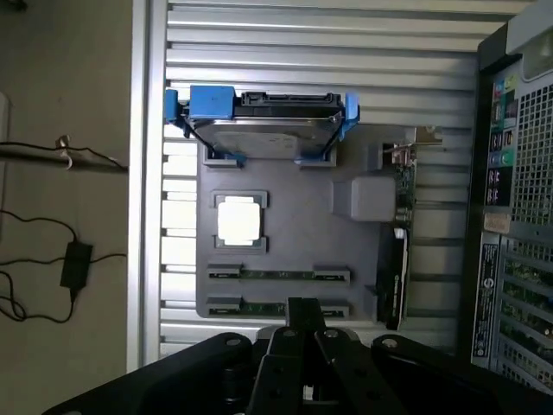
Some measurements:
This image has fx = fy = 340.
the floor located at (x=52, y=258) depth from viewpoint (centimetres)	123.8
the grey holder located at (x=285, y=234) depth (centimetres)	35.7
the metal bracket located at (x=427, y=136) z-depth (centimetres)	23.4
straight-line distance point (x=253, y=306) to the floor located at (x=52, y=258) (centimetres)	118.9
